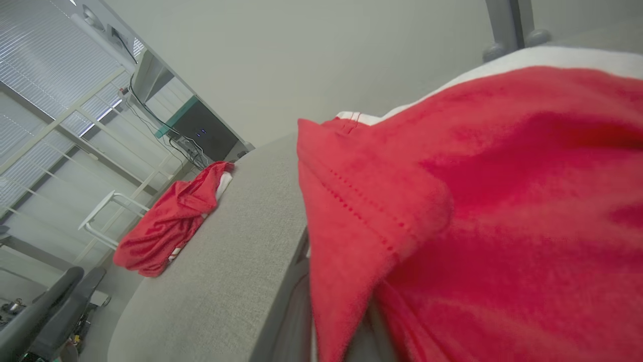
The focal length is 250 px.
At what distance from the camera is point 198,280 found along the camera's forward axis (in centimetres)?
29.4

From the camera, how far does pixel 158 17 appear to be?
2.406 ft

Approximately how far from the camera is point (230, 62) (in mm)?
775

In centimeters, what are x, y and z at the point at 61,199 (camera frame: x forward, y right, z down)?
(202.0, -219.8, -1.9)

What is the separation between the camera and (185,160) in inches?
104.29

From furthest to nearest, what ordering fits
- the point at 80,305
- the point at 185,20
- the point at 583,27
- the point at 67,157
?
the point at 67,157
the point at 185,20
the point at 583,27
the point at 80,305

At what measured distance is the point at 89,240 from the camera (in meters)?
2.145

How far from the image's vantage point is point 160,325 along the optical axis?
0.968 ft

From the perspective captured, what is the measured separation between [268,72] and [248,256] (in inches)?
26.47

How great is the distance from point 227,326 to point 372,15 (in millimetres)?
616

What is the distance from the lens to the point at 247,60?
2.428 feet

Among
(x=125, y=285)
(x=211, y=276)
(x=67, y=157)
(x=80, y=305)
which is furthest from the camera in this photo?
(x=67, y=157)

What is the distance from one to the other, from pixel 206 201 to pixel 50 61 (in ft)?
9.127

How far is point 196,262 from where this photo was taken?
0.331 m

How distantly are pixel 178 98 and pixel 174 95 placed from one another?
0.132ft

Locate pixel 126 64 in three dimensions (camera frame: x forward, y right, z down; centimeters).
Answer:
(129.1, -104.5, -73.8)

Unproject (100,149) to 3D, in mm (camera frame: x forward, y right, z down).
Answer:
(2179, -1984, -469)

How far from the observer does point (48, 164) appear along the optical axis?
6.399 feet

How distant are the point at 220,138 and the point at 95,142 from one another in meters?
1.182

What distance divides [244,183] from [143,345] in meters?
0.254

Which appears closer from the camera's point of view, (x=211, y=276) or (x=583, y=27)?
(x=211, y=276)

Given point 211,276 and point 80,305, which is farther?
point 211,276

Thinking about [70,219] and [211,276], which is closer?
[211,276]
